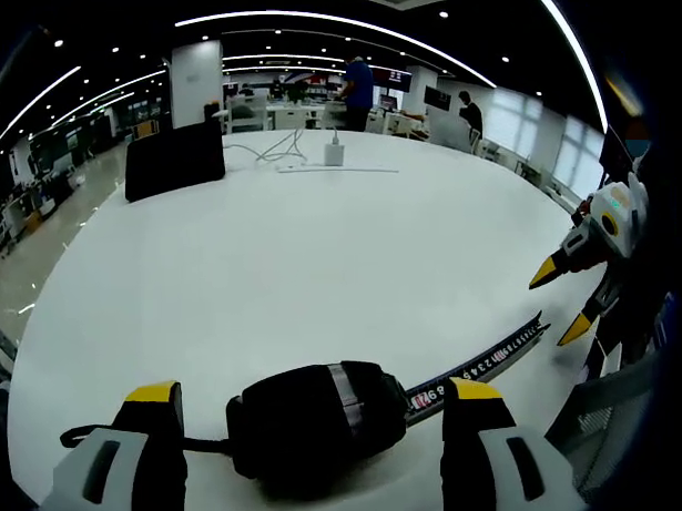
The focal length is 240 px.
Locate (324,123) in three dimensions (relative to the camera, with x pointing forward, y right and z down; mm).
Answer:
(2618, -182, -1651)

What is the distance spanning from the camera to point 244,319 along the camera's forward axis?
0.593 ft

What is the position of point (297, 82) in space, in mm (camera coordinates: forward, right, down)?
(4391, -923, -4085)

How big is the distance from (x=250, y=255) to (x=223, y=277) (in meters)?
0.041

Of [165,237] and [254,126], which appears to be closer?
[165,237]

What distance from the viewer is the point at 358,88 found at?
6.941 ft

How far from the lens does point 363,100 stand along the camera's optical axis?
2.203 m

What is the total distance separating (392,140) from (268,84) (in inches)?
206.19

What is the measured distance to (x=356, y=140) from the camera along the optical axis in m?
0.805

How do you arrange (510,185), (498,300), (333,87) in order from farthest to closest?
1. (333,87)
2. (510,185)
3. (498,300)

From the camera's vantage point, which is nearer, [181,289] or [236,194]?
[181,289]

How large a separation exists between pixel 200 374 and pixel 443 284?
0.826ft

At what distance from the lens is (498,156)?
3.656 m

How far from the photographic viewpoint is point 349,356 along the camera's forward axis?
6.67 inches

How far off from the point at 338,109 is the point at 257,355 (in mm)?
2917

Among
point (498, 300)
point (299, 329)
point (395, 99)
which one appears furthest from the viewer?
point (395, 99)

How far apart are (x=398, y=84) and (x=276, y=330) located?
3413 mm

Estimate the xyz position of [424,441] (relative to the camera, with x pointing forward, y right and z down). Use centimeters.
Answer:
(11.9, 6.1, 12.7)

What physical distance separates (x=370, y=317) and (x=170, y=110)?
17.793 ft

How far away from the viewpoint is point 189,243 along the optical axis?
0.247m

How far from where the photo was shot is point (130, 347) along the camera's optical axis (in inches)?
5.17

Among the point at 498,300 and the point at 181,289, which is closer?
the point at 181,289

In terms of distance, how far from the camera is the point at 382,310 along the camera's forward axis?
20.9cm
